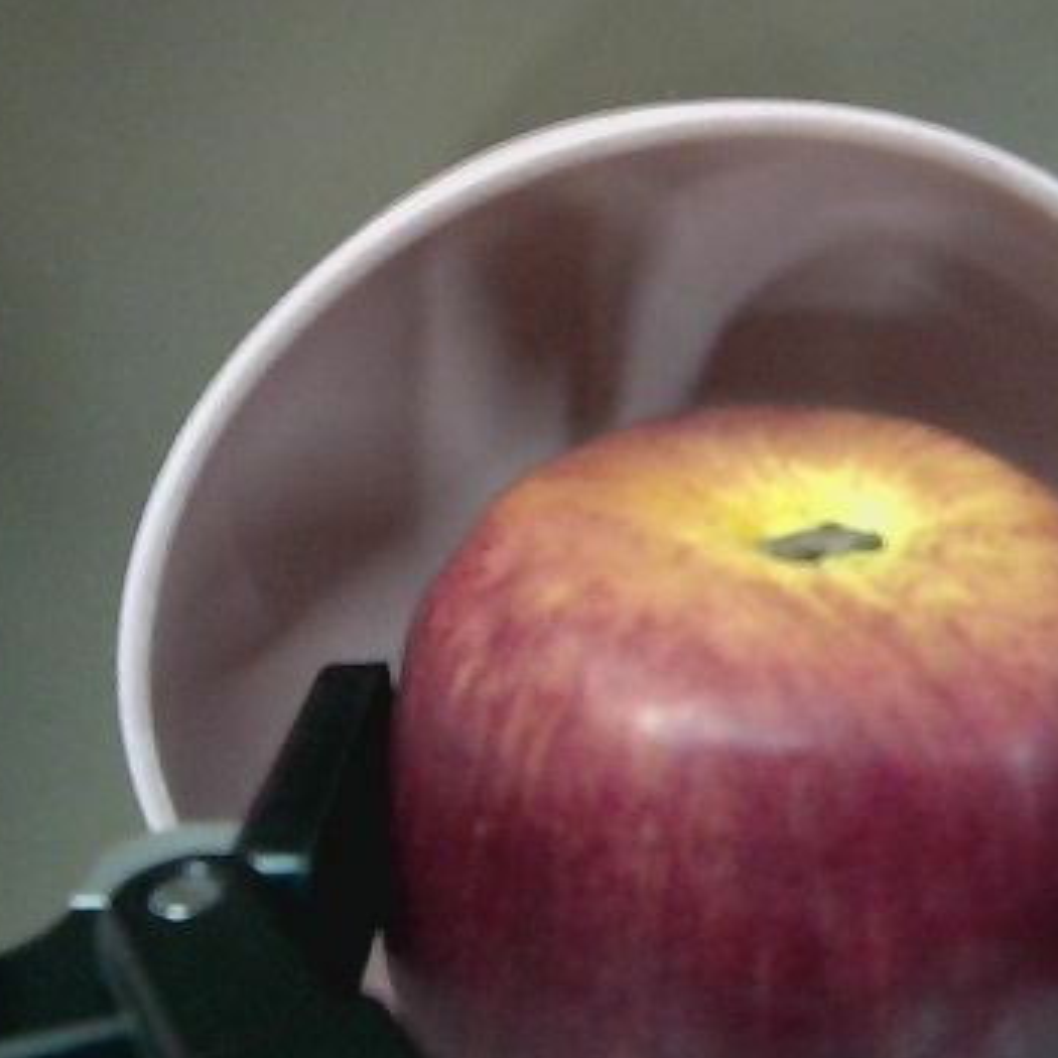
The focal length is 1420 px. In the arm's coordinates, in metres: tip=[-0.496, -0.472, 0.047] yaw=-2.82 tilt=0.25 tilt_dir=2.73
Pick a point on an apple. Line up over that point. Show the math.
Apple: pixel (784, 730)
Where the gripper would land: (758, 719)
Gap right in the picture ≈ -0.008 m
Gap up in the picture ≈ 0.027 m
Picture right, in the arm's axes = (cos(yaw), sin(yaw)) = (cos(-2.82), sin(-2.82)) = (-0.949, -0.316)
Picture up, in the arm's axes = (-sin(yaw), cos(yaw)) = (0.316, -0.949)
Move = gap right × picture right + gap up × picture up = -0.008 × (-0.949, -0.316) + 0.027 × (0.316, -0.949) = (0.016, -0.023) m
Target = tip + move = (-0.496, -0.472) + (0.016, -0.023) = (-0.480, -0.495) m
Length of the move = √(0.016² + (-0.023)²) = 0.028 m
Lined up already (within 0.02 m)? 0.028 ≥ 0.02, so no
